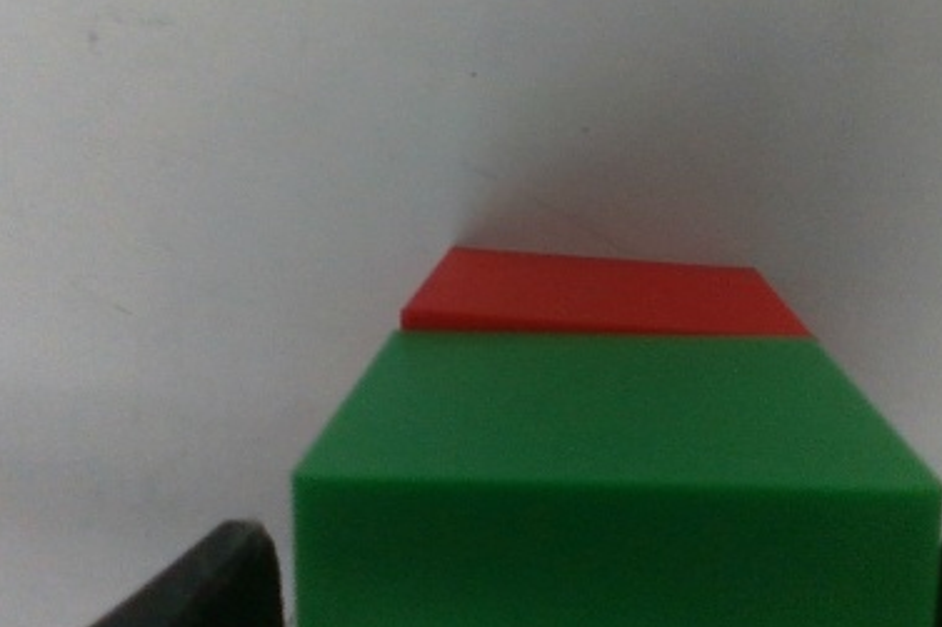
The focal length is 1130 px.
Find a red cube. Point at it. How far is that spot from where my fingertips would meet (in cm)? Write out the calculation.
Where the fingertips would meet: at (600, 606), depth ≈ 11.9 cm
Red cube: at (600, 293), depth ≈ 16.4 cm
Forward = object depth − fingertip depth = 16.4 − 11.9 = 4.5 cm
Right of the fingertips ≈ 0.3 cm
Down from the fingertips ≈ -3.3 cm
Straight-line distance = √(forward² + right² + down²) = √(4.5² + 0.3² + (-3.3)²) = 5.6 cm
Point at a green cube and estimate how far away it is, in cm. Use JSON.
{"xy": [610, 533], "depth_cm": 10.1}
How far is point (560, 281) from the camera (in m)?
0.169
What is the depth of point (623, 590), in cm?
10.2
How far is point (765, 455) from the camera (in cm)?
11.0
